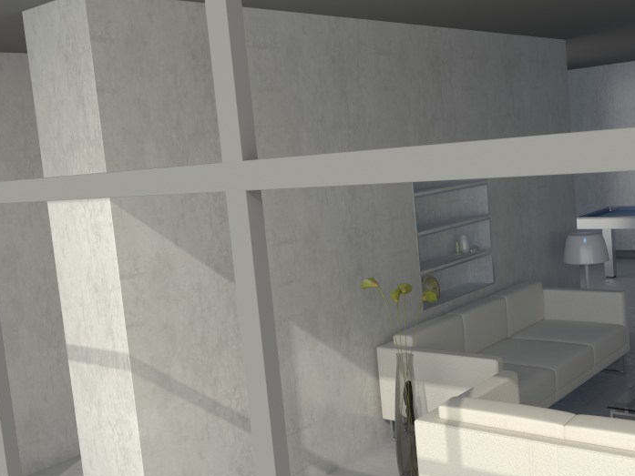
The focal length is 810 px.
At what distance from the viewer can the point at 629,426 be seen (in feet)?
9.63

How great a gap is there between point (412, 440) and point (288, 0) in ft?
7.60

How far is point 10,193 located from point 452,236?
14.1ft

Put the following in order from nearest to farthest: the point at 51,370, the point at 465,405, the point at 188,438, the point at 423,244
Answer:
the point at 465,405 < the point at 188,438 < the point at 51,370 < the point at 423,244

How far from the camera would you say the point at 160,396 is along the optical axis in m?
3.62

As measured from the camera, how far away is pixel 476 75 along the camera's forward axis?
564cm

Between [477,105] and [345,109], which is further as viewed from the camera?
[477,105]

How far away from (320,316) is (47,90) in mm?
1803

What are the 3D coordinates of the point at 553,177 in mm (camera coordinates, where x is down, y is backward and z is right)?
(-503, -6575, 1945)

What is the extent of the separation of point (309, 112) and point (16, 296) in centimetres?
208

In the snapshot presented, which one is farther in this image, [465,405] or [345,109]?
[345,109]

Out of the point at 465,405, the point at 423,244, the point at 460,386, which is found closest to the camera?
the point at 465,405

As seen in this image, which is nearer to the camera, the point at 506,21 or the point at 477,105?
the point at 506,21

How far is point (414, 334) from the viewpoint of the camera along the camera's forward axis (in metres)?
4.70

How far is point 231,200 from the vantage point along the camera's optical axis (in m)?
1.37

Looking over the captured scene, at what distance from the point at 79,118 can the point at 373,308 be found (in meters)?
2.08

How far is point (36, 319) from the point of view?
4959 millimetres

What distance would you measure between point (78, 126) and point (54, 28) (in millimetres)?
436

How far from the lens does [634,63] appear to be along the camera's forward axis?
9873 millimetres

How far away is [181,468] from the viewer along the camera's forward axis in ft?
12.2

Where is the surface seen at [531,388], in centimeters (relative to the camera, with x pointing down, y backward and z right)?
(84, -447, 120)

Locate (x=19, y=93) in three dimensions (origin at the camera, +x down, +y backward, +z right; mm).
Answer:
(-860, -4870, -1764)

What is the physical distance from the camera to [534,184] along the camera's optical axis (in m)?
6.32
